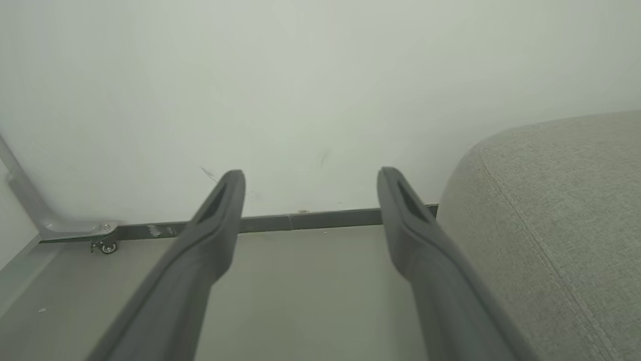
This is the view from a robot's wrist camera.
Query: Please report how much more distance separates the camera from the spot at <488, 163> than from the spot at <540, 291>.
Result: 12.1 centimeters farther.
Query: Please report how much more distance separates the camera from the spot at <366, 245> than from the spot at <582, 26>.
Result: 22.0 centimeters farther.
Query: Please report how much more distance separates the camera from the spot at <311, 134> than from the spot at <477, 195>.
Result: 32.8 centimeters farther.
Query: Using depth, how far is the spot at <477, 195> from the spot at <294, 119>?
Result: Roughly 40.5 centimeters.
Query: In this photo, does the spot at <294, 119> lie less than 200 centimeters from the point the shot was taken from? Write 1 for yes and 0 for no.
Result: 1
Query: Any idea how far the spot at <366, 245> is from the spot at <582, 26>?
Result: Close to 53.9 centimeters.
